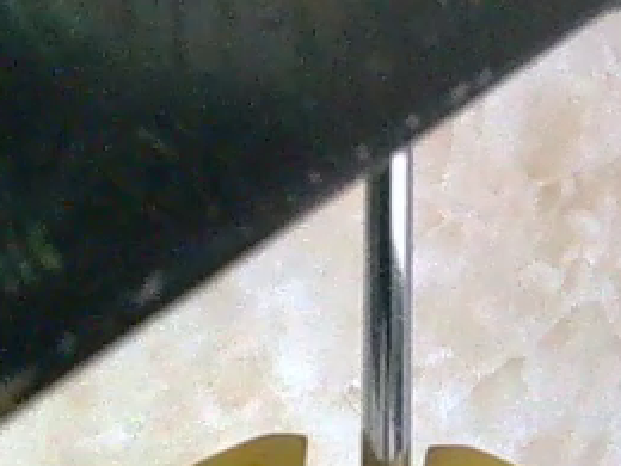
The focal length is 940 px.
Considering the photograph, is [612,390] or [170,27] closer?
[170,27]

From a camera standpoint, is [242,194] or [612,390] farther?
[612,390]

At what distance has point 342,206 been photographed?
0.544 feet

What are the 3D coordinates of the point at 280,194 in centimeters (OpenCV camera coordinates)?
(-0.1, -0.2, 4.4)

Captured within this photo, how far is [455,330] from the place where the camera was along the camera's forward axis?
0.195m

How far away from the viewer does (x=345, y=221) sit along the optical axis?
0.548 ft

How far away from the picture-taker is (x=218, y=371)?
15.4cm

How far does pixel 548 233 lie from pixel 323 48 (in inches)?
7.00

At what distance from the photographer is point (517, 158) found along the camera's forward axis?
19.9 cm

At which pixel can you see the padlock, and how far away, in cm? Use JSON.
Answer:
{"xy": [385, 287], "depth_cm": 8.7}

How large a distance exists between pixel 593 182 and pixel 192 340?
0.383ft

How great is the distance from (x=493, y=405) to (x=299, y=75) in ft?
0.583

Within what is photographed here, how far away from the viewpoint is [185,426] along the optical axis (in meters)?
0.151

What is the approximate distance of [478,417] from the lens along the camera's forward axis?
207mm

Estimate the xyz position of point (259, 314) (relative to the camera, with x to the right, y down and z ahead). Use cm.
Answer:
(-0.8, 1.3, 15.8)

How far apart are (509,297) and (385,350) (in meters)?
0.124

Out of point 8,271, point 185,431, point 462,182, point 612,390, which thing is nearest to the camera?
point 8,271

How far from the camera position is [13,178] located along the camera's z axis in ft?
0.122
